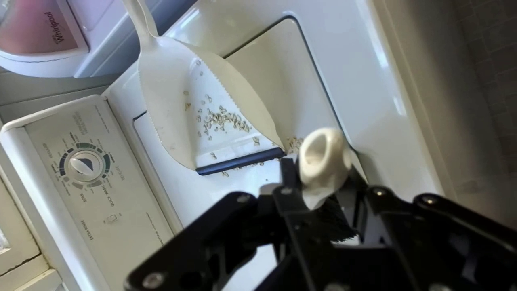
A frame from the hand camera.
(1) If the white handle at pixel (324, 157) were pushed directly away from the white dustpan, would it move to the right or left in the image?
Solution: right
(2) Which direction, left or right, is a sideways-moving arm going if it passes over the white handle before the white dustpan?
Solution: left
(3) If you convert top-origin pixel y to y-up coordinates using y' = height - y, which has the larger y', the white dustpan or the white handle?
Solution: the white dustpan
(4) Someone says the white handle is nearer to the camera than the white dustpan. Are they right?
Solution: yes
